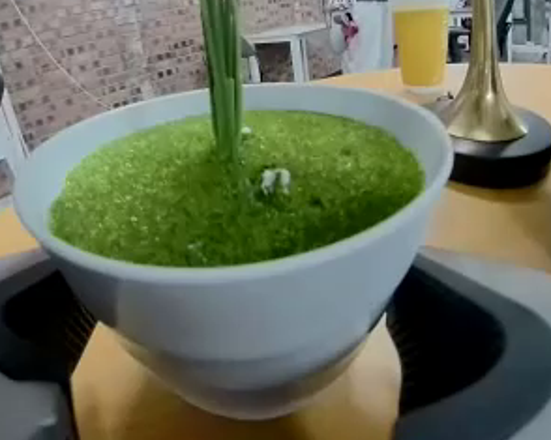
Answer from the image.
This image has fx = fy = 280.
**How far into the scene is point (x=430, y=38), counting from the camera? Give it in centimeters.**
29.5 cm, roughly.

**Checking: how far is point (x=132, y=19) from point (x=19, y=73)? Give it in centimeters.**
Approximately 80.4 cm.

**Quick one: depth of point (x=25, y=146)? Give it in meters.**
Depth: 1.288 m.

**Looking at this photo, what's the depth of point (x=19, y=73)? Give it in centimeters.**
About 107.7 cm from the camera.

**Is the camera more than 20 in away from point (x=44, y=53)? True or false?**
true

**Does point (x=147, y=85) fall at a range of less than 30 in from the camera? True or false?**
false

